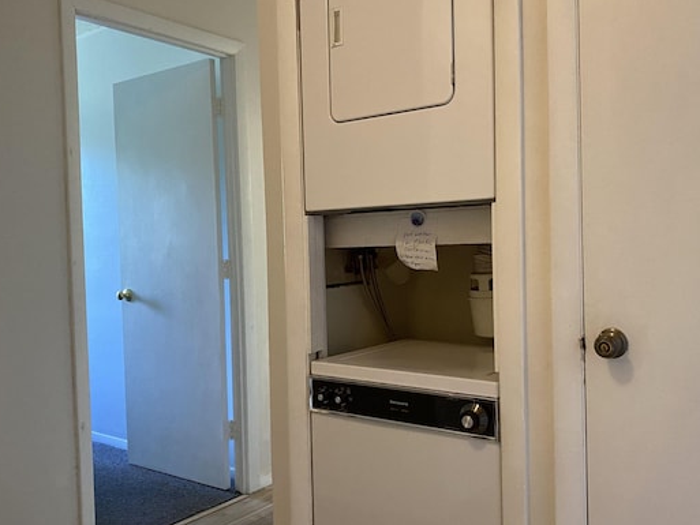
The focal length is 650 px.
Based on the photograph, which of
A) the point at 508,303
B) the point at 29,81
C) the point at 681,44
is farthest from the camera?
the point at 29,81

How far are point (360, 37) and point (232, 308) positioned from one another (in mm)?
1990

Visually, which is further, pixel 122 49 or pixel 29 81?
pixel 122 49

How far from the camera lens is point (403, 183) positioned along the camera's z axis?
4.86 feet

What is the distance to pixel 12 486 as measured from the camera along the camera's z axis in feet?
8.08

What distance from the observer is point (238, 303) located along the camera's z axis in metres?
3.27

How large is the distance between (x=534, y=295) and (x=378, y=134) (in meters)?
0.52

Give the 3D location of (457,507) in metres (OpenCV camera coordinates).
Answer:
(0.24, 0.54, 1.42)

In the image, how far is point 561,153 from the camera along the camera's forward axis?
1.26 metres

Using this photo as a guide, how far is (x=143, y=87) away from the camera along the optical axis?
11.6ft

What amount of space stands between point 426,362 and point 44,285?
1.68 metres

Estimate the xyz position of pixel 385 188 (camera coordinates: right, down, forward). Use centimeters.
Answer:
(8, -17, 151)

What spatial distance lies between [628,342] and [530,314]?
201 millimetres

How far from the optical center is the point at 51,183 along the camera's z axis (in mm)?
2597

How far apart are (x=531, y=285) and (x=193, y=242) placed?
2.34m

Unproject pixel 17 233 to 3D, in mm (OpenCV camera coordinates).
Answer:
(-1258, -109, 2486)

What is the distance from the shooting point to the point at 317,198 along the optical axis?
1.65m

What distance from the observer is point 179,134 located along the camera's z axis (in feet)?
11.1

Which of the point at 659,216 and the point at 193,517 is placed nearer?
the point at 659,216

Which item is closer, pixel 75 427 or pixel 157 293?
pixel 75 427

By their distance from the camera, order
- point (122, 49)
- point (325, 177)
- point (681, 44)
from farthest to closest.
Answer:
1. point (122, 49)
2. point (325, 177)
3. point (681, 44)

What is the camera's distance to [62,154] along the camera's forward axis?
2.63 m

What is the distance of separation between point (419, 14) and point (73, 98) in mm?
1774
